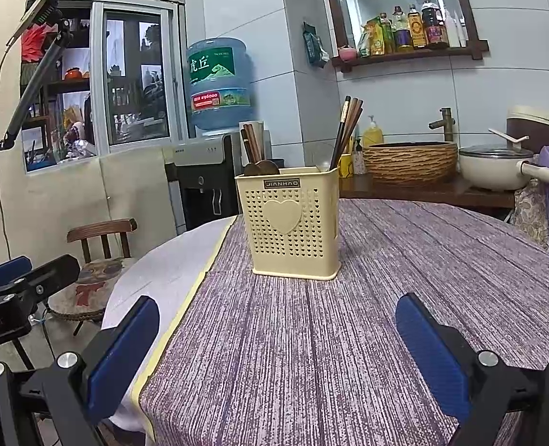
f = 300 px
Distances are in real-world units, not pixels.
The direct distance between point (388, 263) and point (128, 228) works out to 0.79 meters.
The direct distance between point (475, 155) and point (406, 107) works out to 0.57 meters.
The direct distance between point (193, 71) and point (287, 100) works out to 0.40 meters.
